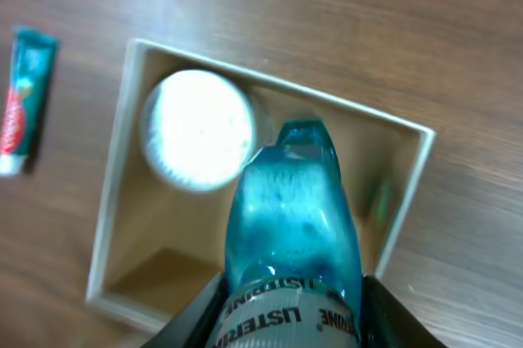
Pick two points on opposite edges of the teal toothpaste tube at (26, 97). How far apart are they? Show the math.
Actual span ≈ 14.2 cm
Edge pixels: (15, 174), (37, 31)
Span in the image = √((37 - 15)² + (174 - 31)²) = 145 px
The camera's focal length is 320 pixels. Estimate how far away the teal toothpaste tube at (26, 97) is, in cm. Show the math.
Distance from the camera = focal length × actual span / span in the image = 320 × 14.2 / 145 = 31.3 cm
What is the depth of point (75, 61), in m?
0.302
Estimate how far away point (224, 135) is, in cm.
21.2
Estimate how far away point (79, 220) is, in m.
0.331
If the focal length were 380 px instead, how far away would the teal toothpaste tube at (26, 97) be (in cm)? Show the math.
Distance from the camera = focal length × actual span / span in the image = 380 × 14.2 / 145 = 37.2 cm
